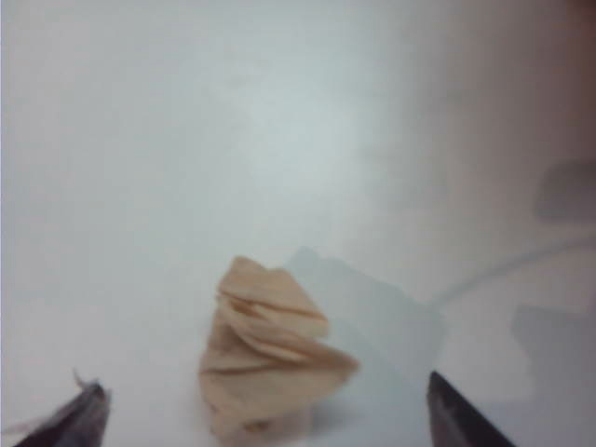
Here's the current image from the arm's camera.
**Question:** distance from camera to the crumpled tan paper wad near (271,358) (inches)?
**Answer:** 5.1 in from the camera.

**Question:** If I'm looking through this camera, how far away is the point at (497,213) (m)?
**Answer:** Somewhere near 0.177 m.

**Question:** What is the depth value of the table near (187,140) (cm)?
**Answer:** Depth: 18.5 cm.

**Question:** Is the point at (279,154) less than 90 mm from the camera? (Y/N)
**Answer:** N

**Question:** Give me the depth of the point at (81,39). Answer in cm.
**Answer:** Maybe 19.6 cm.

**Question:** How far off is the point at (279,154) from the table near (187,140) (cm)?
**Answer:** Around 4.1 cm, point to point.

